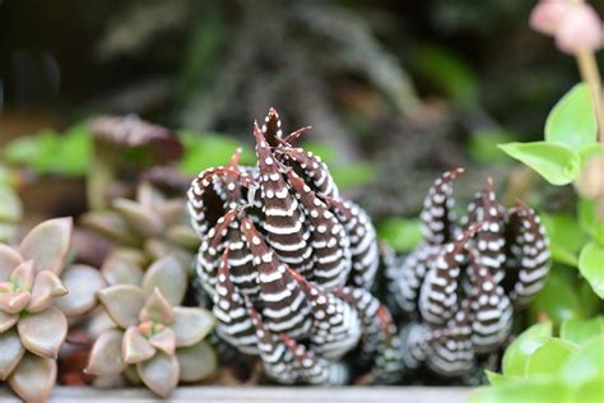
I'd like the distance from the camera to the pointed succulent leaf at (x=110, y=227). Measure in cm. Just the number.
42.7

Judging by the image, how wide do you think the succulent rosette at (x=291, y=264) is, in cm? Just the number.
5.3

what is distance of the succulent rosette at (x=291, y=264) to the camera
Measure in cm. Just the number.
36.8

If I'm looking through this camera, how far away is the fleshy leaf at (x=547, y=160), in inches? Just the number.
14.7

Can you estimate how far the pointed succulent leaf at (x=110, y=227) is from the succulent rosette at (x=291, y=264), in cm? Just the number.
8.7

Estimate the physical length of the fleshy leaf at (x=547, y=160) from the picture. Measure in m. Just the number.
0.025

